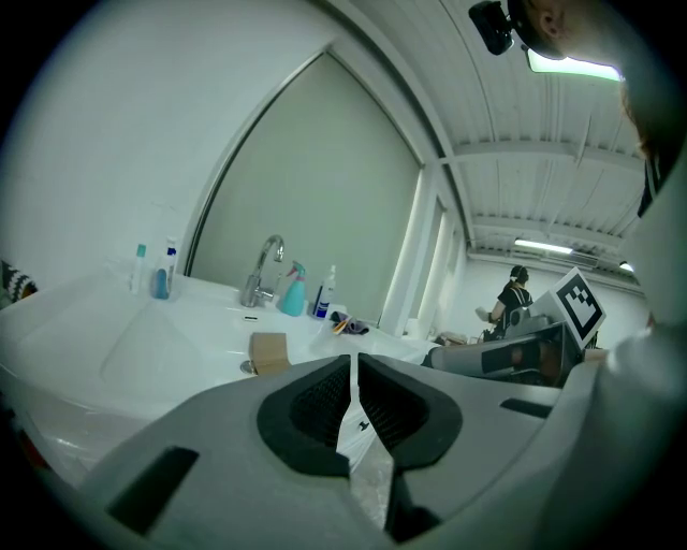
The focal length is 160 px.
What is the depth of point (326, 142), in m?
0.84
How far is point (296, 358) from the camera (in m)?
0.54
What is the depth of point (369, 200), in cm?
117.8
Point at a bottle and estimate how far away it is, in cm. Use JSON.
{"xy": [294, 301], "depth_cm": 58.8}
